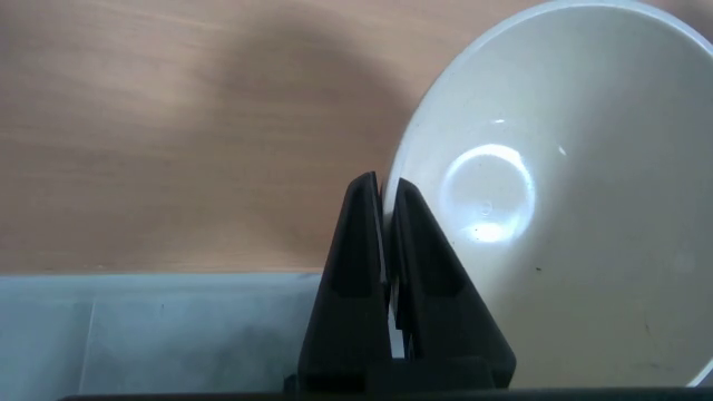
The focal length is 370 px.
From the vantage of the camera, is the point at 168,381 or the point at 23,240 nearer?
the point at 23,240

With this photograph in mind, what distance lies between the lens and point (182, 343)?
821 millimetres

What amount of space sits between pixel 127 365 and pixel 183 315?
0.14m

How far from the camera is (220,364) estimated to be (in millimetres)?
837

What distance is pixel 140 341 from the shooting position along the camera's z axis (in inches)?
31.33

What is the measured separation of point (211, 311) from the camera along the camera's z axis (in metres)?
0.86

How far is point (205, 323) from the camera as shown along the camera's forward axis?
0.85 meters

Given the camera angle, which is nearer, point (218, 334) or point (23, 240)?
point (23, 240)

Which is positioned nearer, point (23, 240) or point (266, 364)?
point (23, 240)

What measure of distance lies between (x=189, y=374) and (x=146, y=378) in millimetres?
87

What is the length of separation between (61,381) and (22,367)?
16.0 centimetres

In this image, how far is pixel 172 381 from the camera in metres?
0.80

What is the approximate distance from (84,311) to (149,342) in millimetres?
147

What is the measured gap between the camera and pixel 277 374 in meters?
0.87

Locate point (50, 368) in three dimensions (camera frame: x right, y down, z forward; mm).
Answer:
(-528, 282, 623)

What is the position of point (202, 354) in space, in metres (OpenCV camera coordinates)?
(-0.352, 0.343, 0.830)

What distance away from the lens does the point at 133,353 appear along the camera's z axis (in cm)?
78.5
